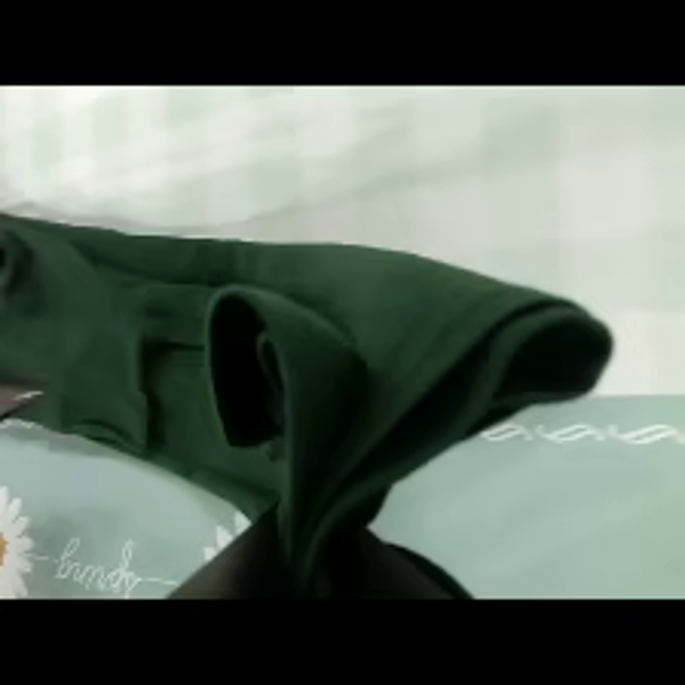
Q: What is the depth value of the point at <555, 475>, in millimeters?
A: About 360 millimeters.
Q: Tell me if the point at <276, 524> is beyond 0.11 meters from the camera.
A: Yes.
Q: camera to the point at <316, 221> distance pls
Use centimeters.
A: About 44.1 centimeters.
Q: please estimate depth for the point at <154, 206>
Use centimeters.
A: About 52.1 centimeters.
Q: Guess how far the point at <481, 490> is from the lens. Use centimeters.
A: About 38.1 centimeters.
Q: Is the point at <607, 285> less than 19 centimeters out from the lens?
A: No.
